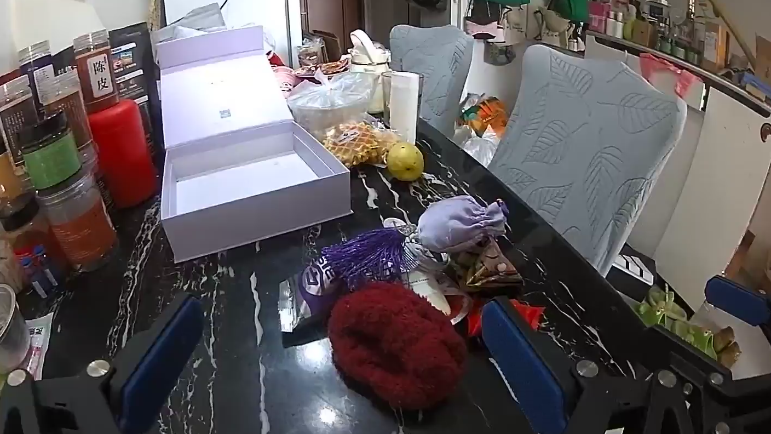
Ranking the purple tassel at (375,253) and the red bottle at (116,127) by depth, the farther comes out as the red bottle.
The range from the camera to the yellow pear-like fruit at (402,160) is 45.4 cm.
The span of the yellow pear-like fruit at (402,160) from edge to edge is 5.1 cm.
